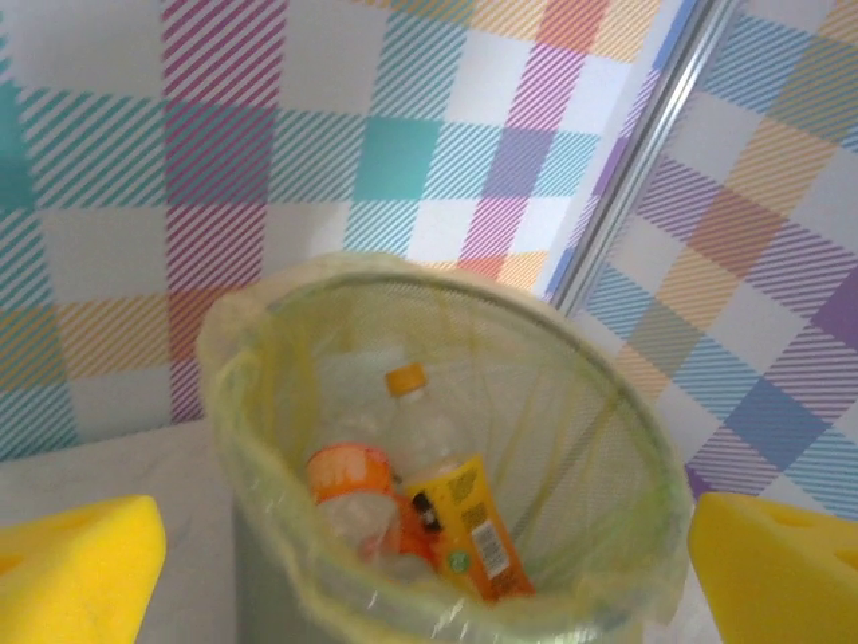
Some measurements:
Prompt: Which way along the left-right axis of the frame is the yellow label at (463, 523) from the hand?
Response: right

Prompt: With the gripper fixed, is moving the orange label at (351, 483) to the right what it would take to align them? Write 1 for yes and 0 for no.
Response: 1

